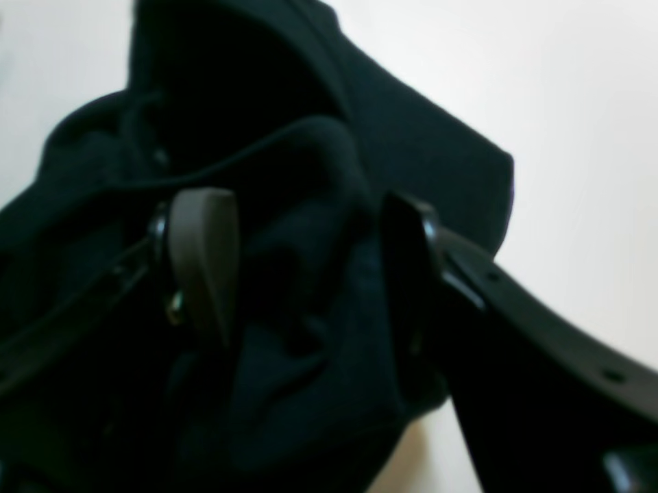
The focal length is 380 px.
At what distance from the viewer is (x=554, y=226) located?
0.226 m

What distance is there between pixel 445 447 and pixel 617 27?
0.311 m

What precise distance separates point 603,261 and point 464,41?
169 millimetres

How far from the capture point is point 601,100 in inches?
10.12

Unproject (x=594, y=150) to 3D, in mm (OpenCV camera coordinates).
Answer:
(167, -61, 245)

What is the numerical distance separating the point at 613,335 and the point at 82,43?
36.7 centimetres

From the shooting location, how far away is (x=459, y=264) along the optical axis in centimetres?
8.1

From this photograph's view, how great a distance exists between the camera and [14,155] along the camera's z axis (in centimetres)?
21.1

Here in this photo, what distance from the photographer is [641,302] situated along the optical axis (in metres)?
0.216

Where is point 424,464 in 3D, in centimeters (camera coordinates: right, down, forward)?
(4.6, 10.5, 18.2)

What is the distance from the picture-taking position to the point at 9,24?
9.32 inches

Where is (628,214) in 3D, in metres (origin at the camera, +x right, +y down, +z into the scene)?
(0.178, -0.019, 0.232)

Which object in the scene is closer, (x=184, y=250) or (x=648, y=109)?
(x=184, y=250)

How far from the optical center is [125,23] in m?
0.243

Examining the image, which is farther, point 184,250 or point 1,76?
point 1,76

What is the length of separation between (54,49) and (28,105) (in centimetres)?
4.5

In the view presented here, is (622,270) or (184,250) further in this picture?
(622,270)

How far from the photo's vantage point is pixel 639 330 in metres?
0.212

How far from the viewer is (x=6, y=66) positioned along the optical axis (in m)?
0.228

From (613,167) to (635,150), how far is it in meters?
0.022

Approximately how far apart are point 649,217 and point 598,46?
12.8cm
